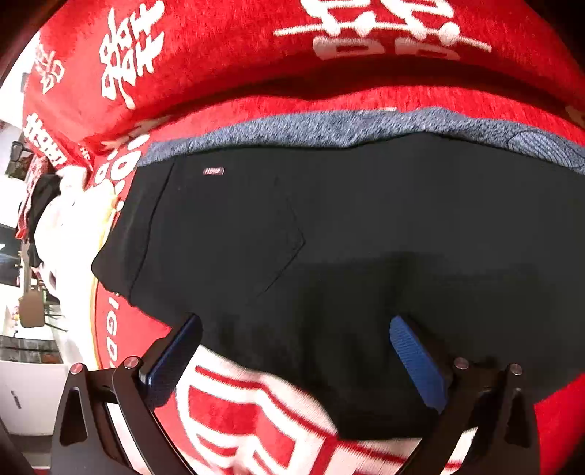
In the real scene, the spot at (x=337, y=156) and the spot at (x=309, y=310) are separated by 0.115 m, point to point.
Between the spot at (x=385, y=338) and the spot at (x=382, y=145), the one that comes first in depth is the spot at (x=385, y=338).
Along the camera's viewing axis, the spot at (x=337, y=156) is 0.162 m out.
